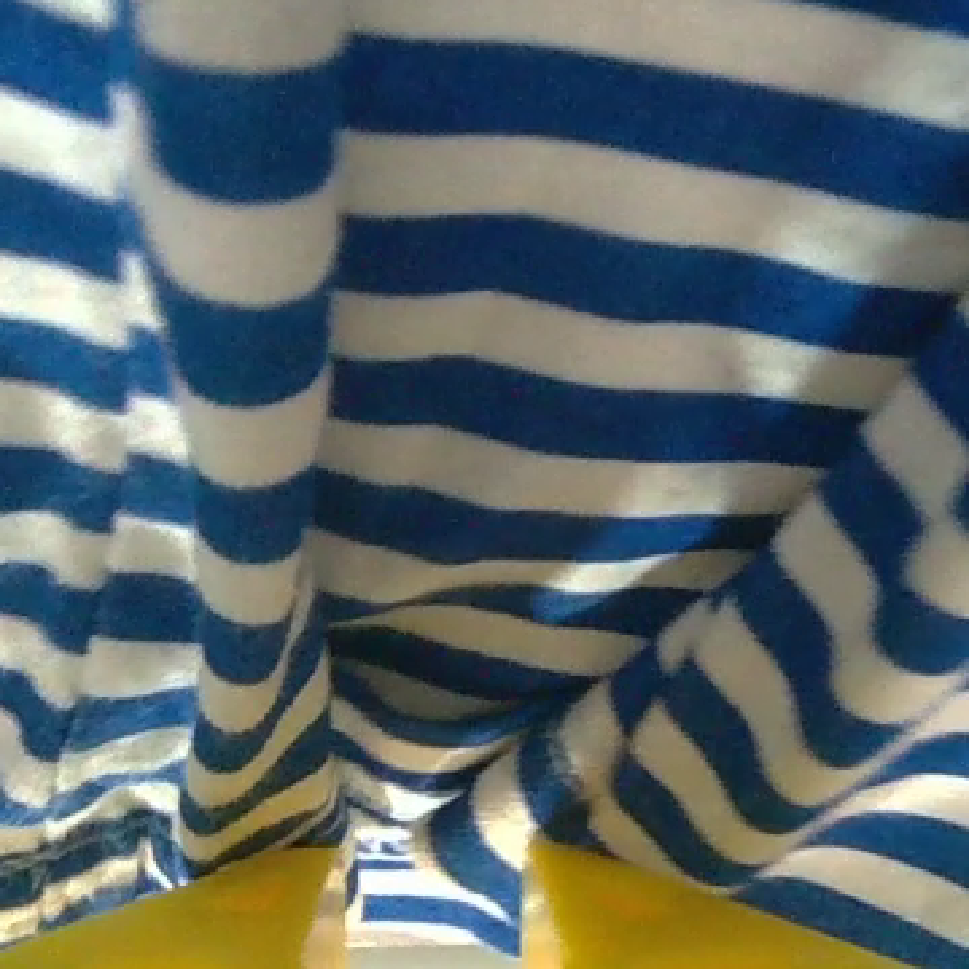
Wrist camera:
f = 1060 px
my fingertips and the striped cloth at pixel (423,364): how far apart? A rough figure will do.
0.05 meters.

